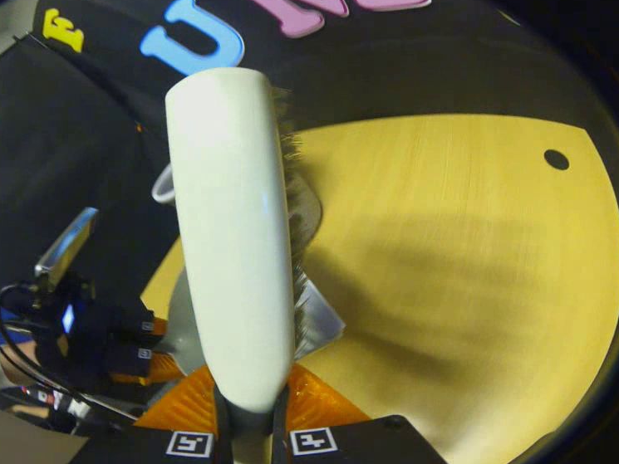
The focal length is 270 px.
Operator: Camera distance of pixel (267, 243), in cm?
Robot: 8 centimetres
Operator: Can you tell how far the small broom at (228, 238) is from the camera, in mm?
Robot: 75 millimetres
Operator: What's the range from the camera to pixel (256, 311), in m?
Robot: 0.08 metres
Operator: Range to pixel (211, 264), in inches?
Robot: 3 inches
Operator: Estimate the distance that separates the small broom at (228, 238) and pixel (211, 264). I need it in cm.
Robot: 1 centimetre
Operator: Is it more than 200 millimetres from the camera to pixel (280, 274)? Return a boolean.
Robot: false
